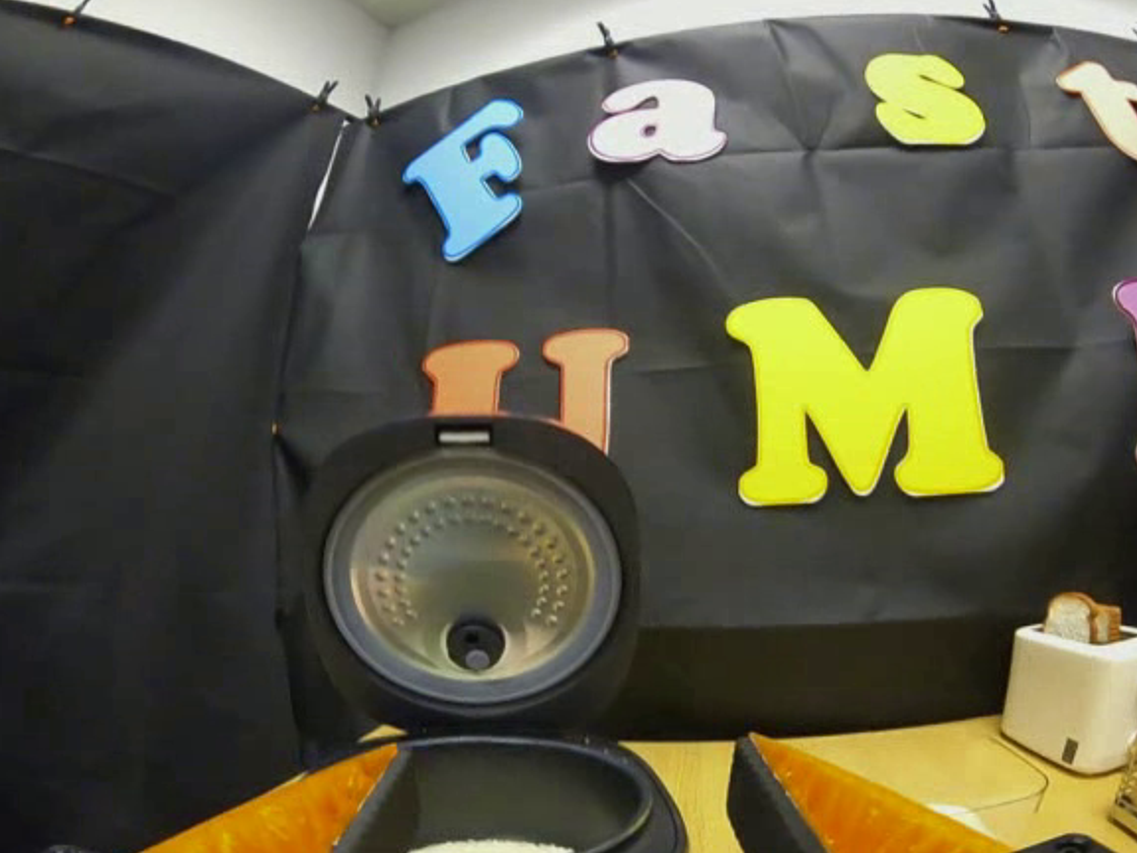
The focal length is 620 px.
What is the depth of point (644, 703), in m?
0.78
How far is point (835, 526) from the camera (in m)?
0.71
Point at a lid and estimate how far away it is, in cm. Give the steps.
Position in the image: (468, 547)
Endpoints: (306, 576), (634, 572)
Span in pixels = sqrt((634 - 306)^2 + (576 - 572)^2) = 328 px
Real span: about 21.8 cm
Depth = focal length * real span / span in pixels = 620 * 21.8 / 328 = 41.2 cm
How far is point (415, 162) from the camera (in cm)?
100.4
